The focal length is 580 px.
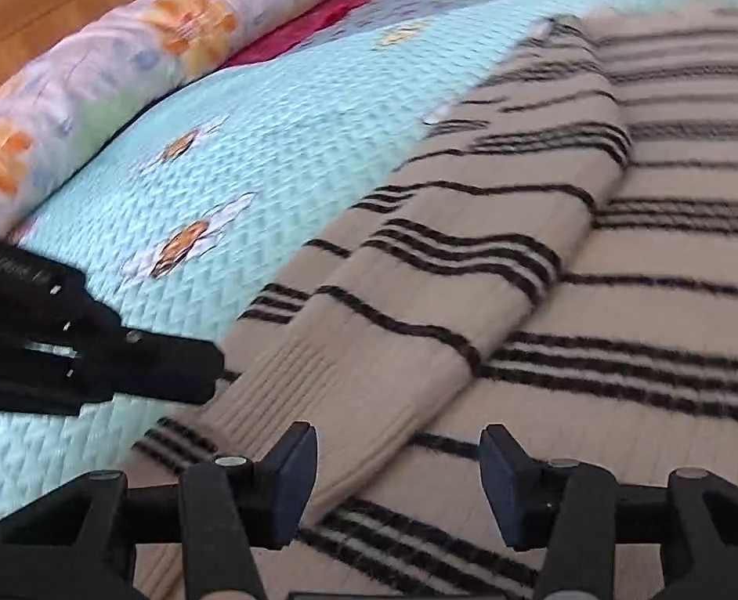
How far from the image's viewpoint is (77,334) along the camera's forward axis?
0.188 meters

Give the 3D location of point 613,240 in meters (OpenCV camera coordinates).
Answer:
(0.103, -0.025, 0.232)

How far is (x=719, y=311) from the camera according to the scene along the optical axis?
0.177 m

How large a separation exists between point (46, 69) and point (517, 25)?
872mm

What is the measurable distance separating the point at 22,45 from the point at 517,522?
5.239 feet

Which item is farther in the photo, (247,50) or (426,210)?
(247,50)

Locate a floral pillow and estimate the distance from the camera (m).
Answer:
[150, 45], 1.060 m

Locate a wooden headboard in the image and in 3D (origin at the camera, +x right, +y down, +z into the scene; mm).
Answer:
[48,5], at (-859, -770, 1235)

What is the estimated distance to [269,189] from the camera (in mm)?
516

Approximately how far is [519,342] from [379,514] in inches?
3.20

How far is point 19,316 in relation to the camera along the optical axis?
6.81 inches

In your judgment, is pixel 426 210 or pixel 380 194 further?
pixel 380 194

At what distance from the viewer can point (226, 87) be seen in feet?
3.514

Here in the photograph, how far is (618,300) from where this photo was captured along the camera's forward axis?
204 millimetres

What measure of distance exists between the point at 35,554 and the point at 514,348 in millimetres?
179

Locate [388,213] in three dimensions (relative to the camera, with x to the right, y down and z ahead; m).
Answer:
(0.010, -0.047, 0.318)

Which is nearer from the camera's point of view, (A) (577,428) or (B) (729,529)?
(B) (729,529)

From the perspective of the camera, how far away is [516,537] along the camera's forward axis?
9.1 centimetres

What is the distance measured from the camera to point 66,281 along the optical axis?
0.180m
